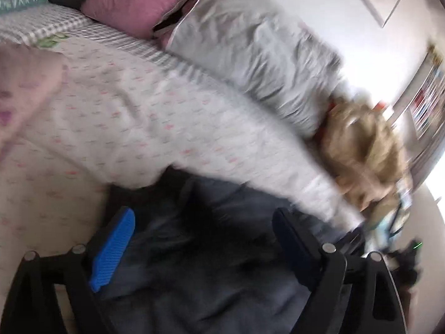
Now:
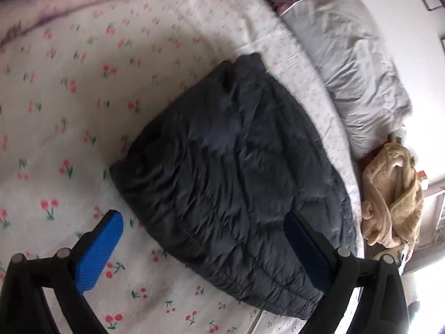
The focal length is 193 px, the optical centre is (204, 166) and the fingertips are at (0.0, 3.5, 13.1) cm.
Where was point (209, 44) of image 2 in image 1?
[87, 168]
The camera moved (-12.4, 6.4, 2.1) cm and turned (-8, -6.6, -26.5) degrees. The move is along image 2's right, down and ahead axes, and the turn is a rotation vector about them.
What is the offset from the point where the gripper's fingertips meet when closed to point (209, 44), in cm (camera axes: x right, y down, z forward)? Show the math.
Match in image 1: (87, 168)
Lens distortion: too large to triangulate
Depth by eye ~ 23.6 cm
Right of the camera ~ 0.7 cm
Down from the camera ~ -17.5 cm
Offset = (right, down, depth) - fingertips = (0.7, -17.5, 23.6) - (0.0, 3.5, 13.1) = (0.7, -21.0, 10.5) cm
Would closing now pinch that exact spot? no
